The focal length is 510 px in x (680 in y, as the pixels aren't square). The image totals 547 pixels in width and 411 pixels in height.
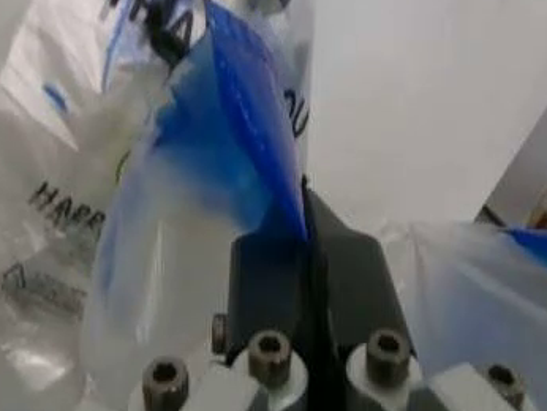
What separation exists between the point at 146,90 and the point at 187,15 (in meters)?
0.055

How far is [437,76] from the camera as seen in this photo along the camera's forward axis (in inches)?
23.89

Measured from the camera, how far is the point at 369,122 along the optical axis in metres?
0.593

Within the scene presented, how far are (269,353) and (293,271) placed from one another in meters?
0.023

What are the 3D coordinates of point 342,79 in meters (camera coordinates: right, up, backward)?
(0.073, 0.099, -0.547)

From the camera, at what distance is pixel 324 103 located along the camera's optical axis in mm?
552

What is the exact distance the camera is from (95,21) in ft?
1.272

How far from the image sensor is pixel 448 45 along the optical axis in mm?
590

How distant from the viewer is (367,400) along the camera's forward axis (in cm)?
8.1

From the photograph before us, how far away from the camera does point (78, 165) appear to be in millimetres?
397

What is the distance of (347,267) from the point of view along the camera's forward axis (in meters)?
0.108

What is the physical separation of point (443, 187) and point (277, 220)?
2.089ft

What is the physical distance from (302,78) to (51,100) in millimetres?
227

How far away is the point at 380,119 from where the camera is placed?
0.597 m

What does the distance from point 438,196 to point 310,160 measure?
0.768 ft

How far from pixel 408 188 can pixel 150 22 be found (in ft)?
1.332

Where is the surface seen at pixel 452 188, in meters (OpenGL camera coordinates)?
(0.250, 0.017, -0.723)

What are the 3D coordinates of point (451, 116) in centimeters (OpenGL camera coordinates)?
(22.2, 8.3, -65.0)
